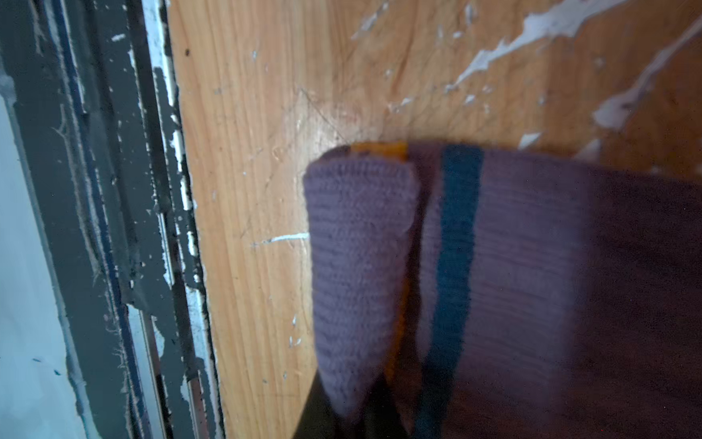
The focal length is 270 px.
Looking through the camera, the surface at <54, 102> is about 12.8 cm away.
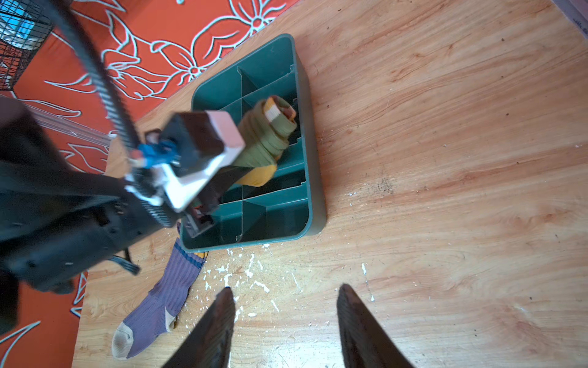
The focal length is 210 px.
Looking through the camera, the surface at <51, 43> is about 49.9 cm away.
